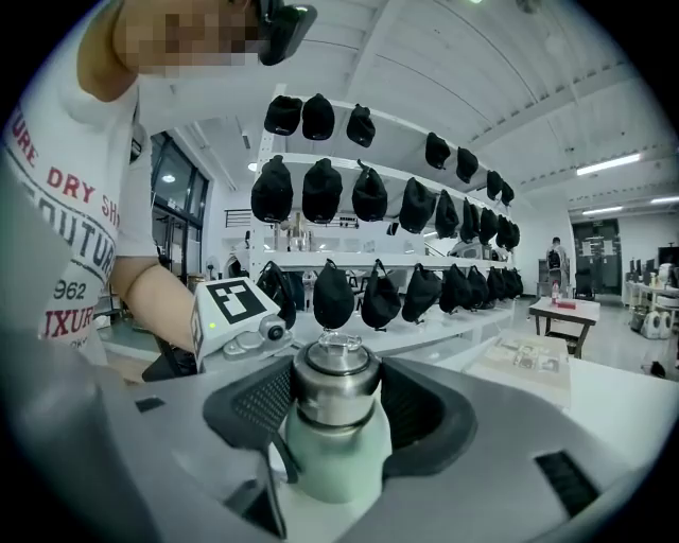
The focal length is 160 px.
The steel lid is how far from the camera in cm? Answer in JSON. Answer: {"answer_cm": 8.6}
